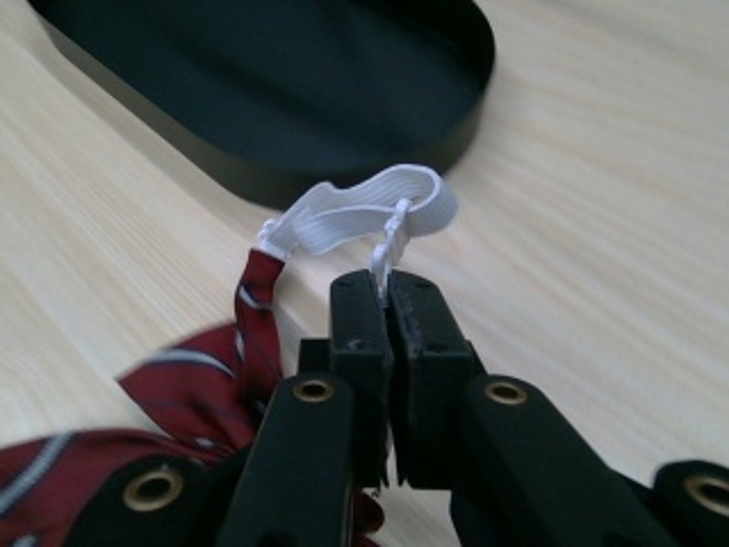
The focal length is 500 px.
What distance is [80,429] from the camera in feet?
0.554

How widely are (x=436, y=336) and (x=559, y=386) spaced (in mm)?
119

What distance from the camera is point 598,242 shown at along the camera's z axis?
0.211 metres

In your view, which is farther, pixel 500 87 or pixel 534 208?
pixel 500 87

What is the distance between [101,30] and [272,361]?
0.246m

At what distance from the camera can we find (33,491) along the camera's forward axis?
0.150 meters

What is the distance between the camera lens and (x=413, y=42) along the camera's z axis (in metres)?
0.276

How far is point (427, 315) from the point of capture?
0.286 feet

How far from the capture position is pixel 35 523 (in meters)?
0.146

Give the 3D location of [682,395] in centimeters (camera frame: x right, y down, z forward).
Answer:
(11.0, 4.2, 17.8)

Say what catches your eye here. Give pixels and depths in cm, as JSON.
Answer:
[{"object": "tray", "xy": [304, 92], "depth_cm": 25.6}]

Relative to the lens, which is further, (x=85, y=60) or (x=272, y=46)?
(x=272, y=46)

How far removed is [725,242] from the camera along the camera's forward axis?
0.212 metres

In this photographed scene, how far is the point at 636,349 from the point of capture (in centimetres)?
18.7

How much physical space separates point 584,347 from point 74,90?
11.17 inches

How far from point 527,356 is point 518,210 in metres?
0.067

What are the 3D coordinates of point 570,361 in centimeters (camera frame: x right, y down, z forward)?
(7.4, 3.2, 18.4)

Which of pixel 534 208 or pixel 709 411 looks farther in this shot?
pixel 534 208
